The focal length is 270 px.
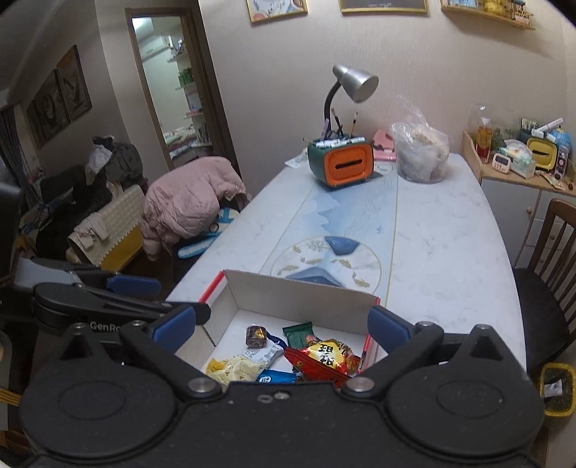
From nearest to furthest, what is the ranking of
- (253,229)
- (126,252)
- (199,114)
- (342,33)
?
(253,229) → (342,33) → (126,252) → (199,114)

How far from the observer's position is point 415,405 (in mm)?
46

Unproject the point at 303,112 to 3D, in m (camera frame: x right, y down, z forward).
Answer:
(0.102, -0.672, 1.234)

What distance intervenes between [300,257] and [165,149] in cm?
216.4

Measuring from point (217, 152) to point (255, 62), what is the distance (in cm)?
203.1

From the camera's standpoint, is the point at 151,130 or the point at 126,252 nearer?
the point at 126,252

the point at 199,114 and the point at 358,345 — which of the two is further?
the point at 199,114

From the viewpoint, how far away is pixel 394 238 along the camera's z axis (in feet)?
2.069

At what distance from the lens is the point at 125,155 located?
1.810 meters

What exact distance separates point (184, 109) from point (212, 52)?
2.681 meters

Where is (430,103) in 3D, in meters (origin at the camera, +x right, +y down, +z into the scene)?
(0.666, -0.644, 0.956)

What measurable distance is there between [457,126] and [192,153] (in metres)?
3.384

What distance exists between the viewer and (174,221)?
4.040 ft

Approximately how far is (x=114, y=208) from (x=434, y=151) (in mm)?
2007

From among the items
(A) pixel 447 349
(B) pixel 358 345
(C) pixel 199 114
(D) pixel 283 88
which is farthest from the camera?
(C) pixel 199 114

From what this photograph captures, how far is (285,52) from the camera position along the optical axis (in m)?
1.057

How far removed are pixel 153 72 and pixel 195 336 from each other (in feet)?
13.253

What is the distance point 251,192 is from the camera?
5.584 ft

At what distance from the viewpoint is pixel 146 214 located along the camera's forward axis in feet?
4.214

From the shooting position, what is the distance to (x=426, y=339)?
0.251ft

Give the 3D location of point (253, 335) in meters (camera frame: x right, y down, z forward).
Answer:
(-0.051, 0.152, 0.435)

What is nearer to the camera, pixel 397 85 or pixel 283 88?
pixel 397 85

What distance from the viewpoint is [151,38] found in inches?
113.07
